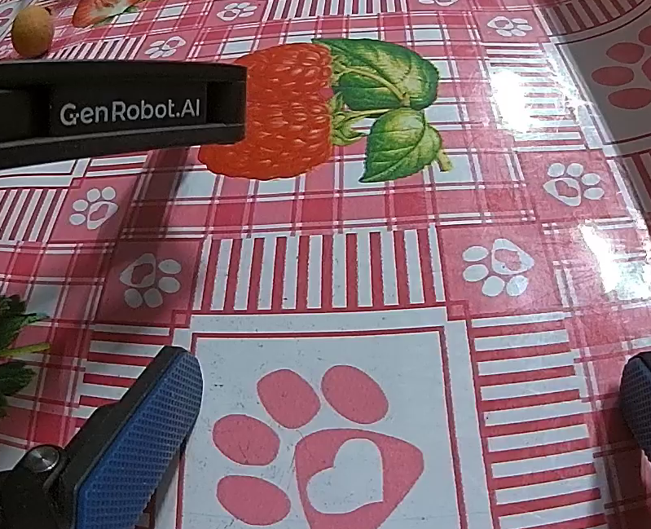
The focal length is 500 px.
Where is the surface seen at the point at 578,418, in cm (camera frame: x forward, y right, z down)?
(10.3, 5.7, 3.8)

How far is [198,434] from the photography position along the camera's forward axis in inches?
4.52

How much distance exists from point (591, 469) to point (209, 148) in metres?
0.15

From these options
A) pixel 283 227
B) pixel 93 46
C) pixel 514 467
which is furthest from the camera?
pixel 93 46

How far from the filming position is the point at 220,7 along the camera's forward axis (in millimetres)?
226

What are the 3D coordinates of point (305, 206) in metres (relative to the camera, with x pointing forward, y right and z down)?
(0.148, -0.006, -0.017)

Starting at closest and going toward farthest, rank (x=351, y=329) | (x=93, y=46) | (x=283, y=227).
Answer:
(x=351, y=329) → (x=283, y=227) → (x=93, y=46)

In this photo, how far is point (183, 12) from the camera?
228mm

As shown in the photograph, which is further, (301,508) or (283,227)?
(283,227)

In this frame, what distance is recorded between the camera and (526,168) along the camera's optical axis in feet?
0.48

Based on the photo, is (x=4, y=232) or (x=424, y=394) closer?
(x=424, y=394)

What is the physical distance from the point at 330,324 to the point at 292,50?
0.405ft

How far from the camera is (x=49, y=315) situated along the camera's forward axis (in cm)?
13.7

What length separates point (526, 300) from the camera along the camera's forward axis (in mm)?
122

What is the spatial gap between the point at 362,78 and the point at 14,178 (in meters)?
0.14

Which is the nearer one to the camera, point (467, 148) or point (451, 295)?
point (451, 295)

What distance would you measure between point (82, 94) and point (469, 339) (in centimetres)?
10.2

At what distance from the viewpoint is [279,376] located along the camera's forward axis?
0.396 ft

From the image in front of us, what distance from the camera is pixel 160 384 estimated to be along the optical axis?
0.322ft

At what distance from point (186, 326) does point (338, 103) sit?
0.09 m

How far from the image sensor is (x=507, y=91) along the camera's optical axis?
166 mm

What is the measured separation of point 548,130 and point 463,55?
51 mm

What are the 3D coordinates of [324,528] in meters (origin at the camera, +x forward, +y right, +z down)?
(0.099, -0.002, 0.058)
